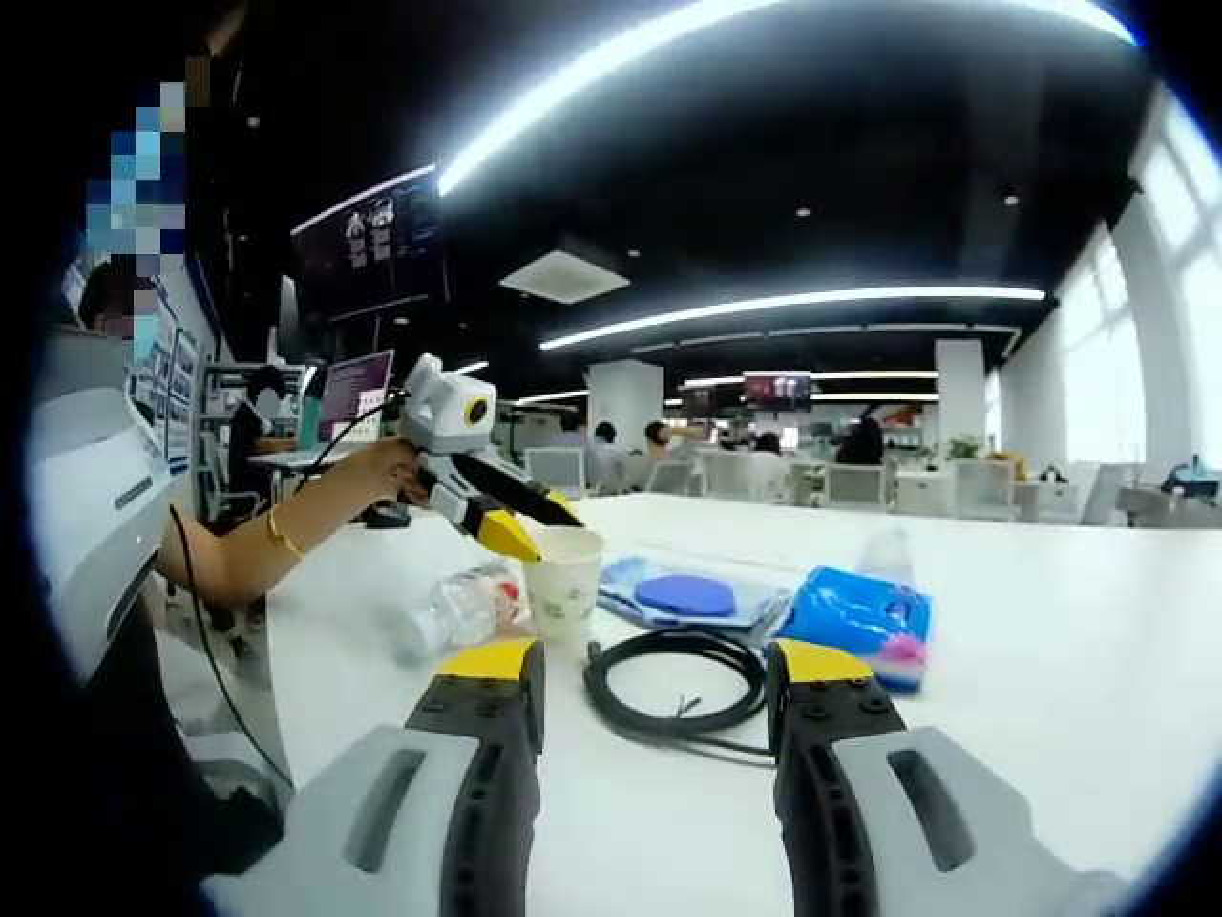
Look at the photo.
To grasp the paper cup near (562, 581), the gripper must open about 0.06 meters.
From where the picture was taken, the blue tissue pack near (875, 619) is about 0.25 meters away.
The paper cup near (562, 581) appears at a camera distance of 0.30 meters.
